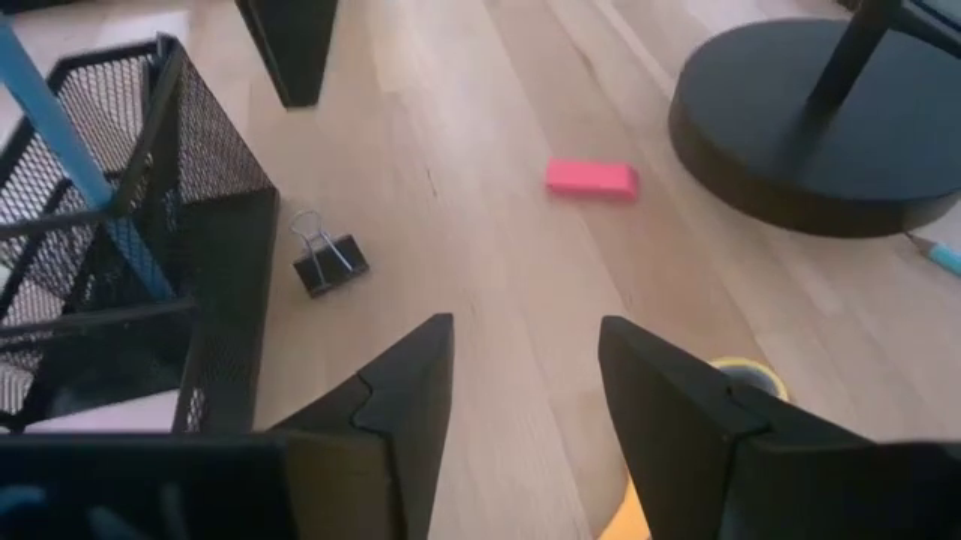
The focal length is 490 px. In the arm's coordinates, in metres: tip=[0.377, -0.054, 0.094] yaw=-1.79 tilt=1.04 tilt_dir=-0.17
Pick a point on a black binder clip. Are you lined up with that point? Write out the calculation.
Black binder clip: at (328, 264)
Going straight down, the gripper lands at: (530, 475)
Offset right in the image ≈ -0.094 m
Offset up in the image ≈ 0.100 m
Image right, in the arm's axes = (cos(yaw), sin(yaw)) = (cos(-1.79), sin(-1.79)) = (-0.217, -0.976)
Image up, in the arm's axes = (-sin(yaw), cos(yaw)) = (0.976, -0.217)
Move = offset right * image right + offset up * image up = -0.094 * (-0.217, -0.976) + 0.100 * (0.976, -0.217) = (0.118, 0.070) m
Goal = tip + move = (0.377, -0.054) + (0.118, 0.070) = (0.495, 0.016) m
Distance to move = sqrt(0.118^2 + 0.070^2) = 0.137 m
Lined up (within 0.02 m)? 0.137 >= 0.02, so no
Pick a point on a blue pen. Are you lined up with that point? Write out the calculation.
Blue pen: at (936, 249)
Going straight down, the gripper lands at: (530, 475)
Offset right in the image ≈ 0.195 m
Offset up in the image ≈ 0.094 m
Image right, in the arm's axes = (cos(yaw), sin(yaw)) = (cos(-1.79), sin(-1.79)) = (-0.217, -0.976)
Image up, in the arm's axes = (-sin(yaw), cos(yaw)) = (0.976, -0.217)
Move = offset right * image right + offset up * image up = 0.195 * (-0.217, -0.976) + 0.094 * (0.976, -0.217) = (0.049, -0.211) m
Goal = tip + move = (0.377, -0.054) + (0.049, -0.211) = (0.426, -0.265) m
Distance to move = sqrt(0.049^2 + (-0.211)^2) = 0.217 m
Lined up (within 0.02 m)? 0.217 >= 0.02, so no
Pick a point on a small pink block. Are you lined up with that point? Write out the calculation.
Small pink block: at (578, 179)
Going straight down, the gripper lands at: (530, 475)
Offset right in the image ≈ 0.037 m
Offset up in the image ≈ 0.152 m
Image right, in the arm's axes = (cos(yaw), sin(yaw)) = (cos(-1.79), sin(-1.79)) = (-0.217, -0.976)
Image up, in the arm's axes = (-sin(yaw), cos(yaw)) = (0.976, -0.217)
Move = offset right * image right + offset up * image up = 0.037 * (-0.217, -0.976) + 0.152 * (0.976, -0.217) = (0.140, -0.069) m
Goal = tip + move = (0.377, -0.054) + (0.140, -0.069) = (0.517, -0.123) m
Distance to move = sqrt(0.140^2 + (-0.069)^2) = 0.156 m
Lined up (within 0.02 m)? 0.156 >= 0.02, so no
